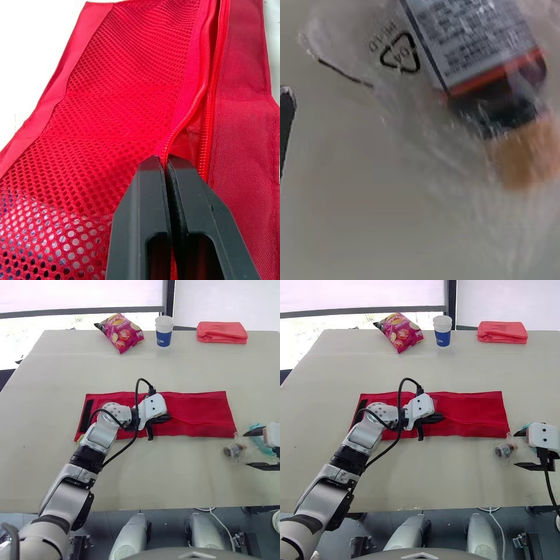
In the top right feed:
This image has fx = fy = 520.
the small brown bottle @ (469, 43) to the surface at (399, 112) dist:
28 millimeters
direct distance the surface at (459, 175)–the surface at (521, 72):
33 millimeters
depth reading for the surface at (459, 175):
142 millimeters
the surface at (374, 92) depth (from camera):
138 millimeters
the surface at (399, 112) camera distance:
138 millimeters
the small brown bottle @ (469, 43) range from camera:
124 millimeters
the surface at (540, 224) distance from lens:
146 millimeters
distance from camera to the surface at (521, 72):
127 millimeters
